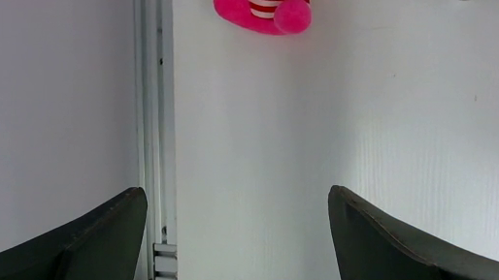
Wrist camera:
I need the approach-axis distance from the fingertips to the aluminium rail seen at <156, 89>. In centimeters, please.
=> About 31.6 centimeters.
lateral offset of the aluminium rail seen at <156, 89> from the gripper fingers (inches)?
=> Left by 4.3 inches.
